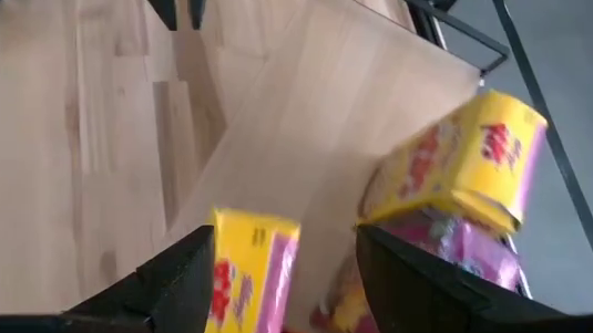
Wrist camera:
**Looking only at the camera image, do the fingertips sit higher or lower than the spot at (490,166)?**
The fingertips are lower in the camera image.

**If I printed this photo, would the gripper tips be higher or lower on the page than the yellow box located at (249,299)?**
The gripper tips are higher in the photo.

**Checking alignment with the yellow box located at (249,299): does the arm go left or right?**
Left, no doubt.

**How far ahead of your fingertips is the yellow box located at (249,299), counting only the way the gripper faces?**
1.0 inches from the fingertips.

